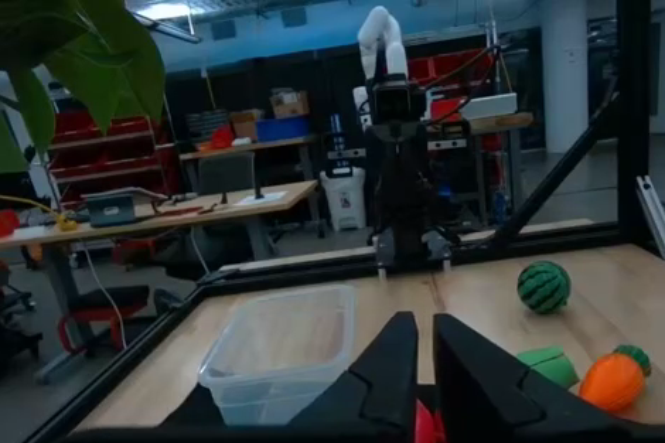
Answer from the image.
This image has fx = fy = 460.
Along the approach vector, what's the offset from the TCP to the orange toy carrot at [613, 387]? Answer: Along where the gripper points, the separation between its tips and the orange toy carrot at [613, 387] is 21.1 centimeters.
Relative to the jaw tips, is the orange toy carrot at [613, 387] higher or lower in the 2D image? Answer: The orange toy carrot at [613, 387] is lower in the 2D image.
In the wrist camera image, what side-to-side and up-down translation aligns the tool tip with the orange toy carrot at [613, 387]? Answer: To line the gripper up with the orange toy carrot at [613, 387], it should move 17.1 centimeters to the right and 16.5 centimeters down.
